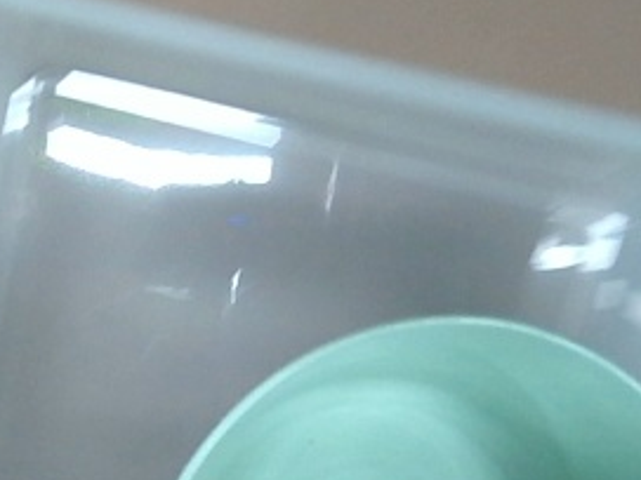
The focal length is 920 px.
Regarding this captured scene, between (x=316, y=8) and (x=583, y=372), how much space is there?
0.20m

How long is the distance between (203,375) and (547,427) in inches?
6.82

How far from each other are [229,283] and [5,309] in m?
0.09

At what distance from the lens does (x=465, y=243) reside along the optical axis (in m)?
0.34

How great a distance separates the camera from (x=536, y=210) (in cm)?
34.5

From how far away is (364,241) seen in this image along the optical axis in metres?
0.34

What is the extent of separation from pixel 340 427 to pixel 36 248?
173mm

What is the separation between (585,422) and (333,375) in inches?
1.96

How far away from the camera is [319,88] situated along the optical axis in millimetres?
336

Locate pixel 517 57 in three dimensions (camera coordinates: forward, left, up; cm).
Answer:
(34.3, -6.8, 6.4)

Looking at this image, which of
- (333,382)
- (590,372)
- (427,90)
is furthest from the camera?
(427,90)

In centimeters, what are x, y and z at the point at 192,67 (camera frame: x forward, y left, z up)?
(33.5, 4.7, 6.2)

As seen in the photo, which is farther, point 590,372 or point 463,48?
point 463,48

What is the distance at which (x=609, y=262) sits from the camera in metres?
0.35

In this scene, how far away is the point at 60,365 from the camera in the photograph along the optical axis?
335 mm

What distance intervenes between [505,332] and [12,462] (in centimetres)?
23.5

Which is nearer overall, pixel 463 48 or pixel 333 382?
pixel 333 382

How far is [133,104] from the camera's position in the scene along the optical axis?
33.3 cm

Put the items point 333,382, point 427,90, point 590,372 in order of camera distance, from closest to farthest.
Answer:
1. point 590,372
2. point 333,382
3. point 427,90

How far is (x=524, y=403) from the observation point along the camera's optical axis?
0.626 ft

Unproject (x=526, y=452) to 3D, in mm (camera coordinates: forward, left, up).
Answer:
(200, -44, -46)

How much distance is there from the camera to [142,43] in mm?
325

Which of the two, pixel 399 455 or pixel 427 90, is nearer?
pixel 399 455
